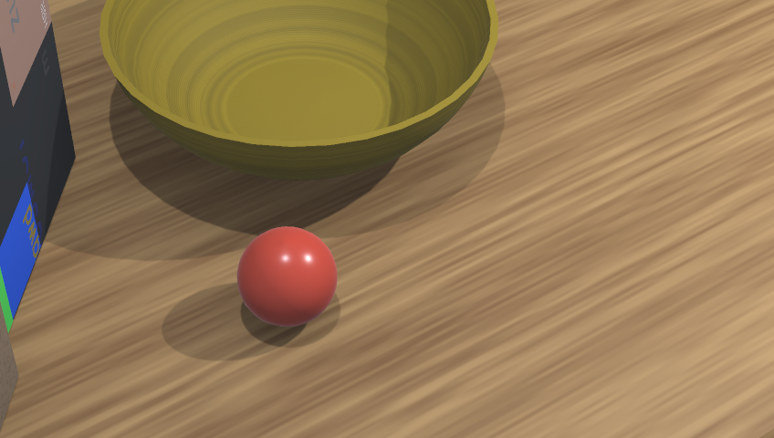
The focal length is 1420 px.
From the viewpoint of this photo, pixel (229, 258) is 51.4 centimeters away.
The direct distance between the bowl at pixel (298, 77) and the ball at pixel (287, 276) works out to 14.0 centimeters.
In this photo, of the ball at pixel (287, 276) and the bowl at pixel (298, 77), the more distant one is the bowl.
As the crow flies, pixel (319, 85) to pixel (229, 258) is 10.0 centimeters.
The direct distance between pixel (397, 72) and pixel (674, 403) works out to 18.9 centimeters.
